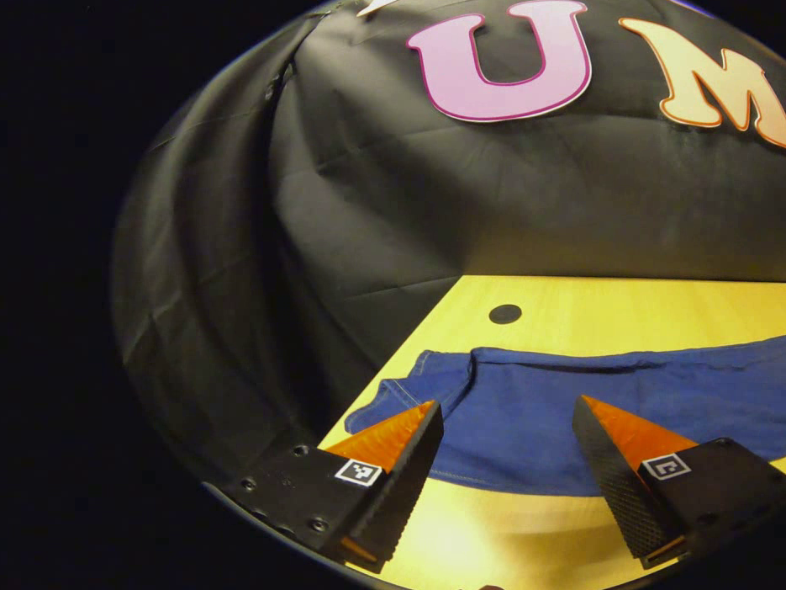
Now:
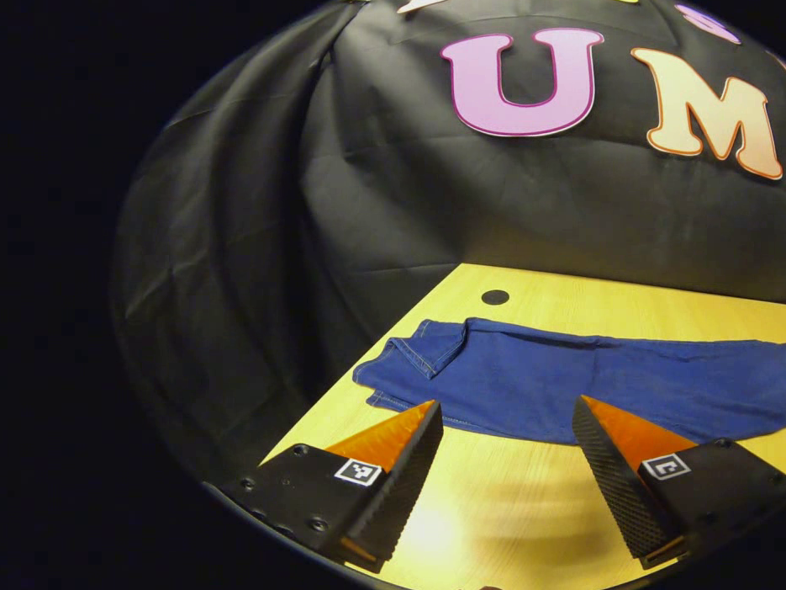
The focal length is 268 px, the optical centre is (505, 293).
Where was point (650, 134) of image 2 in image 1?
[663, 104]
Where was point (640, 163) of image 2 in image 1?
[656, 139]
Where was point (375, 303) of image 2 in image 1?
[373, 327]
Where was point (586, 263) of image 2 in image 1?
[607, 261]
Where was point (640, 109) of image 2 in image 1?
[644, 79]
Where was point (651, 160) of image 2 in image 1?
[668, 134]
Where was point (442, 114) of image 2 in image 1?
[417, 107]
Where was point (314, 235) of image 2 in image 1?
[298, 259]
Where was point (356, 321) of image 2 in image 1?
[357, 347]
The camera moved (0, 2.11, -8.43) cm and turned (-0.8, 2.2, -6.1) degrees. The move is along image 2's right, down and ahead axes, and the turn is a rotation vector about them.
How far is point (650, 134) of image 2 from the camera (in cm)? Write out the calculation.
Match in image 1: (663, 104)
Lens distortion: too large to triangulate
Estimated depth ≈ 33.4 cm
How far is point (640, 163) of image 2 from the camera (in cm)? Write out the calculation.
Match in image 1: (656, 139)
Lens distortion: too large to triangulate
Estimated depth ≈ 37.7 cm
